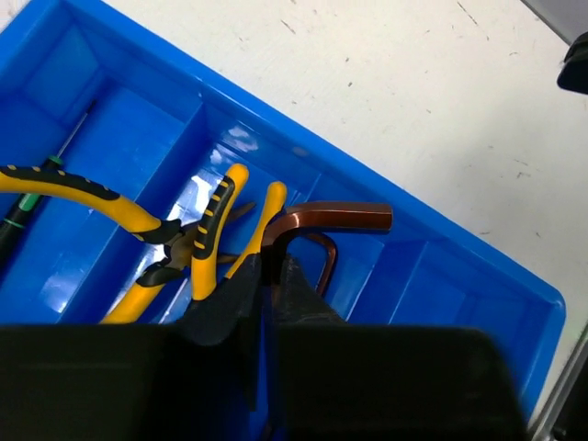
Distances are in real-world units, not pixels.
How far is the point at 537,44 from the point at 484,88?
0.265 feet

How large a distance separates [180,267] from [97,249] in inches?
2.85

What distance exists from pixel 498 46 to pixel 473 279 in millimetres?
231

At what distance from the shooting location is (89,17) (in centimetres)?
18.6

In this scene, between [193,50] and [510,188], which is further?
[510,188]

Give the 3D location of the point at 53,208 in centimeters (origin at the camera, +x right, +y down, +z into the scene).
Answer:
(-15.9, -1.1, 24.4)

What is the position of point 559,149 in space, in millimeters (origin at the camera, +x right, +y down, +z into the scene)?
(255, -70, 334)

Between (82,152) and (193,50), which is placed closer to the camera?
(82,152)

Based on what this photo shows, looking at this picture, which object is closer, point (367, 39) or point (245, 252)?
point (245, 252)

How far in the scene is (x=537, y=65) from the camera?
0.340 m

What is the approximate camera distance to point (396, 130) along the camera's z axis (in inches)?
11.93

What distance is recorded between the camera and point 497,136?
0.322 m

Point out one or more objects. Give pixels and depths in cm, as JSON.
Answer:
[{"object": "blue tray", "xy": [413, 225], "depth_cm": 22.0}, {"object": "brown hex key", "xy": [340, 220], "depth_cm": 12.3}]

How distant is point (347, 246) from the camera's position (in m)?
0.279

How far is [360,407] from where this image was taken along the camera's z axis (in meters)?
0.030

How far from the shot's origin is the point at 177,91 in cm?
21.7

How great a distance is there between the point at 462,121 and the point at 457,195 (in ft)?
0.219

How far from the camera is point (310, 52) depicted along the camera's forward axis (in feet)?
0.971
